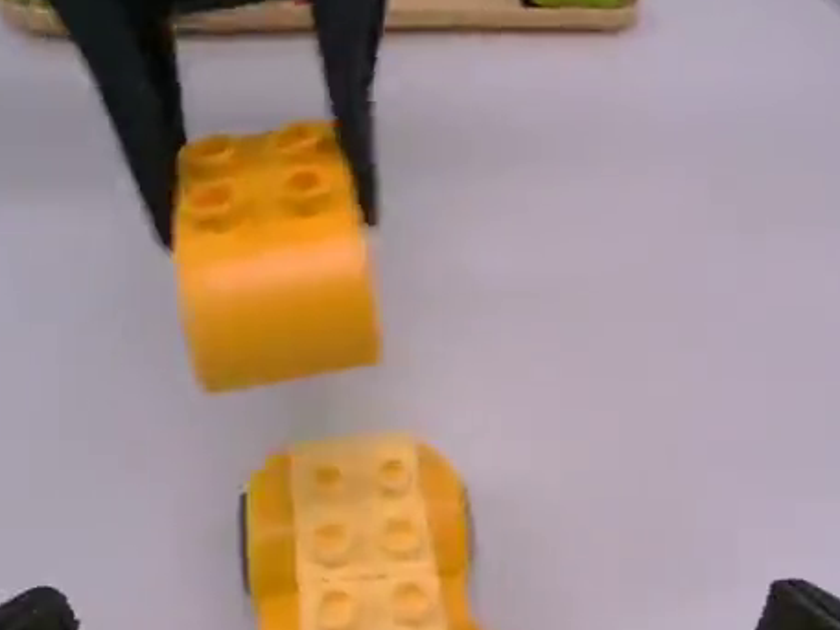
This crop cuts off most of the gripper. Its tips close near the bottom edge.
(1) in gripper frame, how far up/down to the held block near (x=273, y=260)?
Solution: Shift 4 centimeters up.
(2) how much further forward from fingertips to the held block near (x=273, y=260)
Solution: 4 centimeters from the fingertips.
